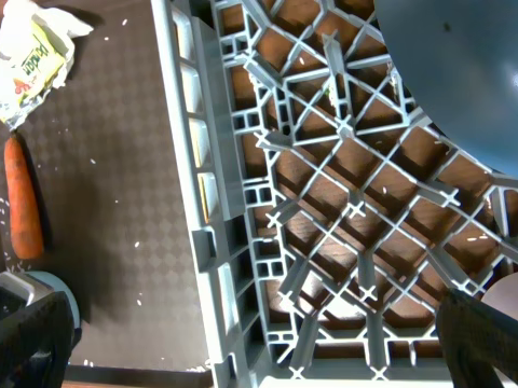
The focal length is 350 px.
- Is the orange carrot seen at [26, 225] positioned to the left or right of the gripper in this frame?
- Left.
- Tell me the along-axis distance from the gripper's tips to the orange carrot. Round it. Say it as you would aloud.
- Twenty-five centimetres.
